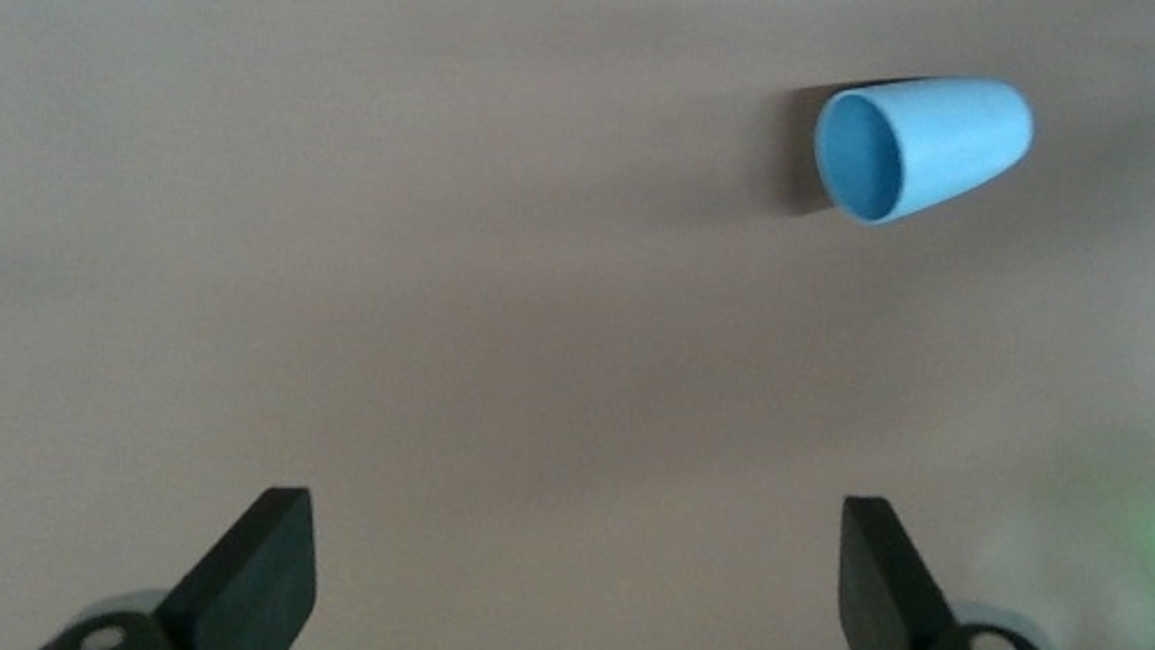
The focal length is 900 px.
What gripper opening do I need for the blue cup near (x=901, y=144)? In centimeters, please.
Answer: 7.0 cm.
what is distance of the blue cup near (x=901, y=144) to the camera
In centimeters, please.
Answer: 47.2 cm.
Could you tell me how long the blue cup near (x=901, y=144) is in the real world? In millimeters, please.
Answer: 123 mm.
